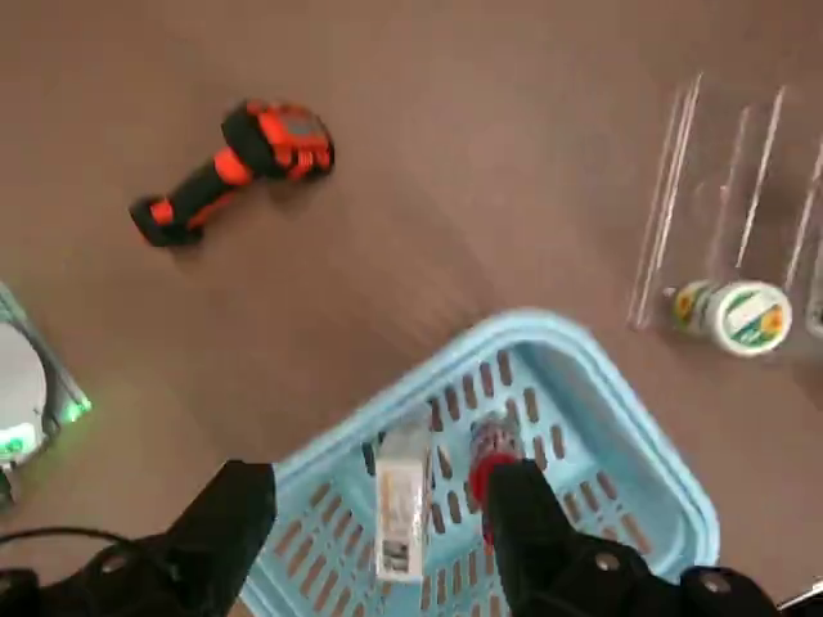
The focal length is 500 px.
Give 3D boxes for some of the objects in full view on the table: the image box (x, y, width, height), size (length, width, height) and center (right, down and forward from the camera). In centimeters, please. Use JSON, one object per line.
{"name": "orange black power drill", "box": [130, 100, 204, 147], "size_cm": [19.0, 6.7, 9.3], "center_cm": [-16.9, -12.5, 47.8]}

